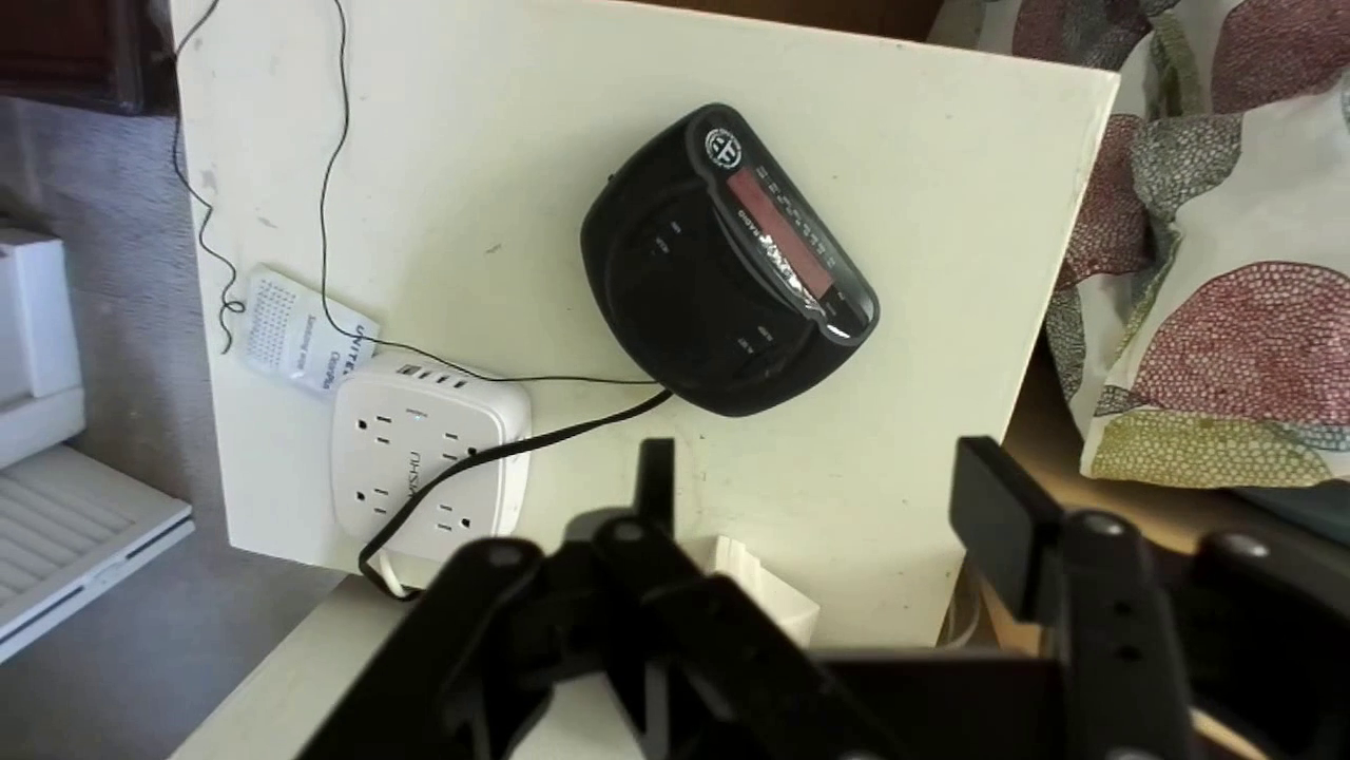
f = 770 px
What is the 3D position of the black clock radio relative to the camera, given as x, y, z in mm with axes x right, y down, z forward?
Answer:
(24, -41, 344)
